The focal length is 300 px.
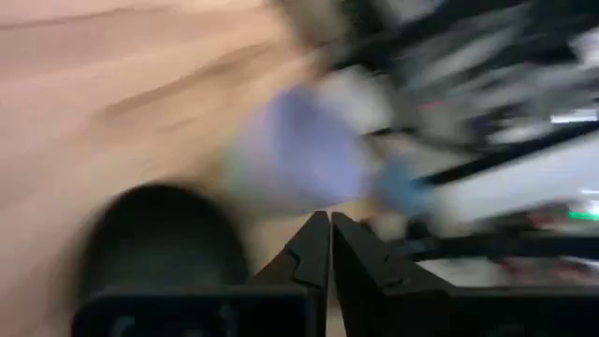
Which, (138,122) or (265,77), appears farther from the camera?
(265,77)

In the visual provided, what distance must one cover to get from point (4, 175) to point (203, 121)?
17.2 cm

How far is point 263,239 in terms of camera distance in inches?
13.44

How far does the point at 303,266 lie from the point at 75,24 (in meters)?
0.33

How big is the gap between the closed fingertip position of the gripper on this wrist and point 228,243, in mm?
213

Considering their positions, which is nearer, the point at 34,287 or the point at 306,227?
the point at 306,227

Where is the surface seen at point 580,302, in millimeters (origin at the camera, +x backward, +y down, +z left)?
(-34, 15, -32)

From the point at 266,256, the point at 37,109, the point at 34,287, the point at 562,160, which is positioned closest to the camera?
the point at 34,287

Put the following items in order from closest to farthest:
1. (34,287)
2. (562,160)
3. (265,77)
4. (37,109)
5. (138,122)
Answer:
(34,287), (37,109), (138,122), (265,77), (562,160)

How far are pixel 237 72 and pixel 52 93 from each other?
20.5 cm

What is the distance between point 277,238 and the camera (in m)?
0.36

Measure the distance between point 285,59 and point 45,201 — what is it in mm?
370

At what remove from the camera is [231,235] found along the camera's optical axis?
304 millimetres

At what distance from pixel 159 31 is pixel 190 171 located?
16.5cm

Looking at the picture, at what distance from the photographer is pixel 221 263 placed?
0.29 metres

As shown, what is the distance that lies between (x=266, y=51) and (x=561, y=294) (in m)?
0.47

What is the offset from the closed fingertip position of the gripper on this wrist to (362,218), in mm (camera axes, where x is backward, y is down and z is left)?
(-384, 58, -88)

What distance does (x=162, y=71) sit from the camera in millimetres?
321

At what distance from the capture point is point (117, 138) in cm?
26.7

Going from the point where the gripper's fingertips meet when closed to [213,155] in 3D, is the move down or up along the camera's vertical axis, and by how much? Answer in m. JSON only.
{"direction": "up", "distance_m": 0.036}

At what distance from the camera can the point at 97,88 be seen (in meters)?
0.27

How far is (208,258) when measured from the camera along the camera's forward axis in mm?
281

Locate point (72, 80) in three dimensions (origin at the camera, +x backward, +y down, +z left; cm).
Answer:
(-25.7, -7.7, 19.7)

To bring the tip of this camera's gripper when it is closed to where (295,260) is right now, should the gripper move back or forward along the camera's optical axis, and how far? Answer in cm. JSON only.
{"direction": "back", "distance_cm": 4.2}

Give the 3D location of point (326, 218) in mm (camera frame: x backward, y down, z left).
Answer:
(-98, 15, -8)

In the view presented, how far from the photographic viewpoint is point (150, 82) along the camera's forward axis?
307 mm

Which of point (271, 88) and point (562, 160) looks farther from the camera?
point (562, 160)
